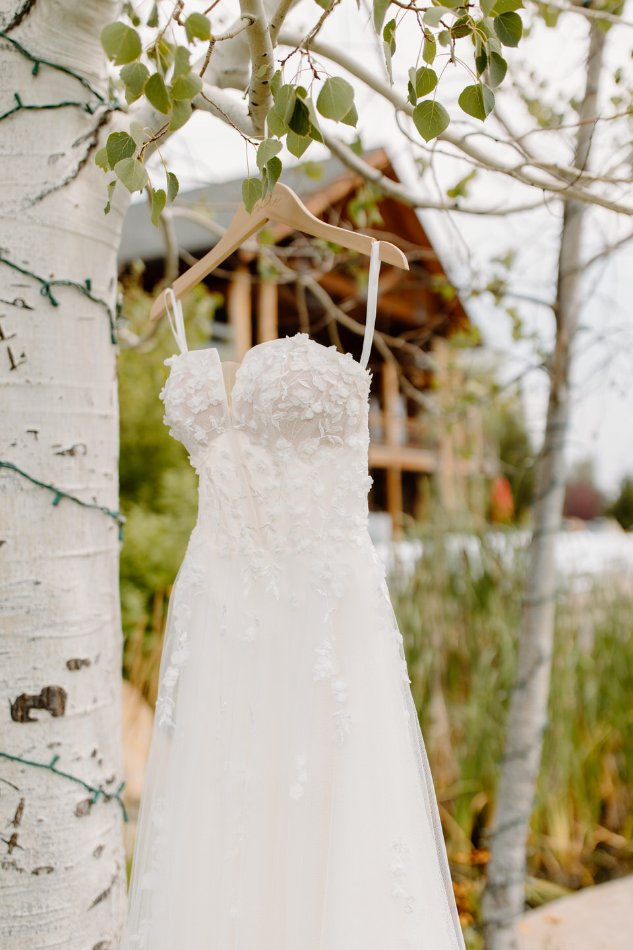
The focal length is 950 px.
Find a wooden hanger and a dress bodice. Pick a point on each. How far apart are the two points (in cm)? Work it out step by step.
Wooden hanger: at (281, 214), depth ~ 159.4 cm
Dress bodice: at (276, 447), depth ~ 158.9 cm
Difference in the image plane ~ 39.3 cm
Depth difference = 159.4 - 158.9 = 0.5 cm
Total distance = sqrt(difference in the image plane**2 + depth difference**2) = sqrt(39.3**2 + 0.5**2) = 39.3 cm
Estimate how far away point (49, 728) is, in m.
1.567
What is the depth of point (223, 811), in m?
1.529
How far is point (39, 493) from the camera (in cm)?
158.3
